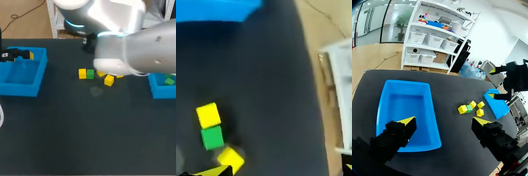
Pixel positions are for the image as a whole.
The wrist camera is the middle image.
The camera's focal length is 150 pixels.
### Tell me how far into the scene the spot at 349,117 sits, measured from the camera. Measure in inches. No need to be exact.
I'd estimate 52 inches.

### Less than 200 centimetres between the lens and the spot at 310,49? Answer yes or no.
yes

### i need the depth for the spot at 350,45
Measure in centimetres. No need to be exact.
The depth is 122 centimetres.

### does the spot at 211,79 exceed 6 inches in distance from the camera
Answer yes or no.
yes

